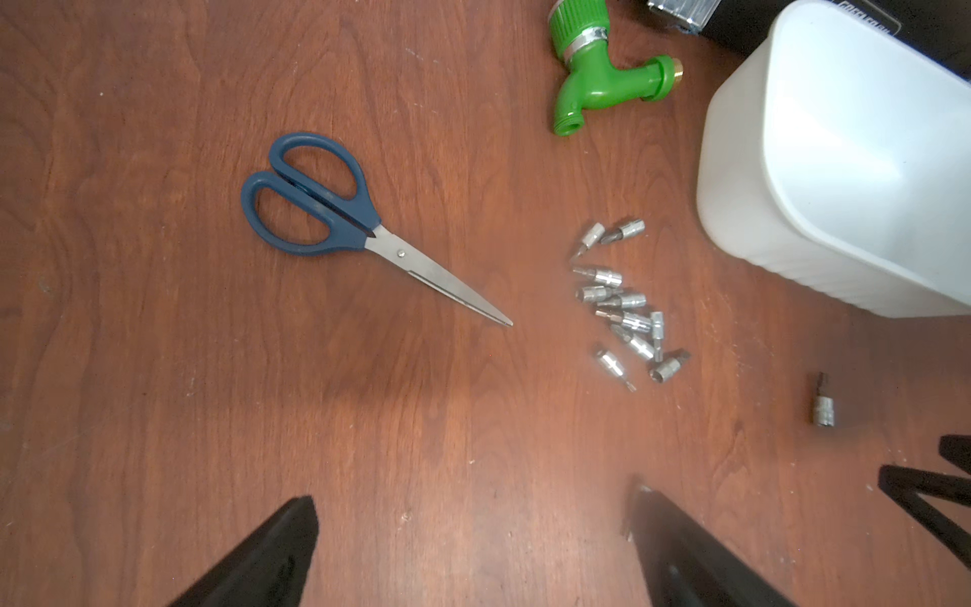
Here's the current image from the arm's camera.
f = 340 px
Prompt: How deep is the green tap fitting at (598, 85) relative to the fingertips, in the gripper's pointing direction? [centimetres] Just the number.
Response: 20.7

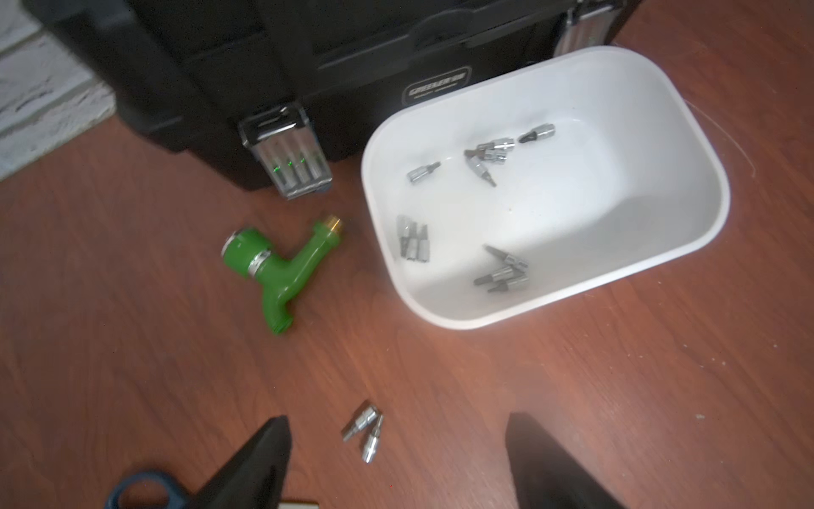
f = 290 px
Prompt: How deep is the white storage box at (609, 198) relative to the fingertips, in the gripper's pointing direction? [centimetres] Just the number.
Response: 19.8

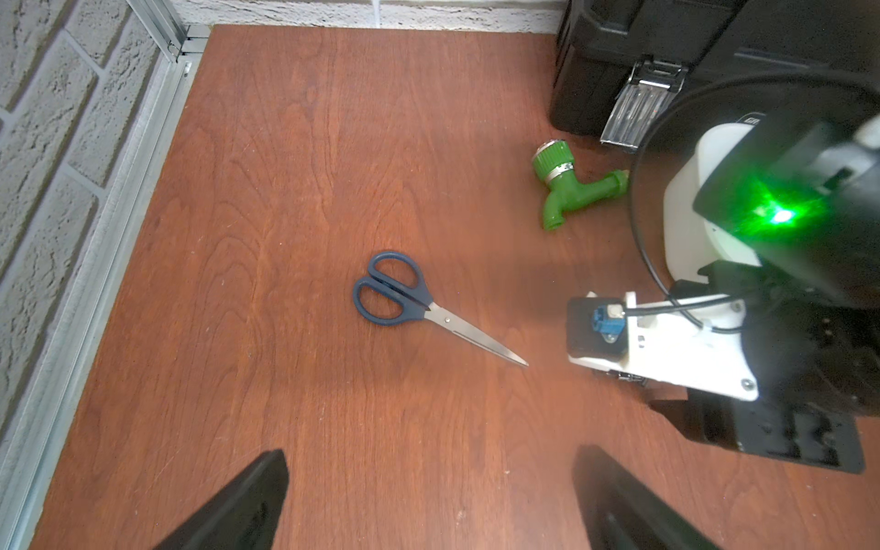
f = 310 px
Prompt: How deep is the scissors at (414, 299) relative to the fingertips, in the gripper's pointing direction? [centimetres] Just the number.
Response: 18.3

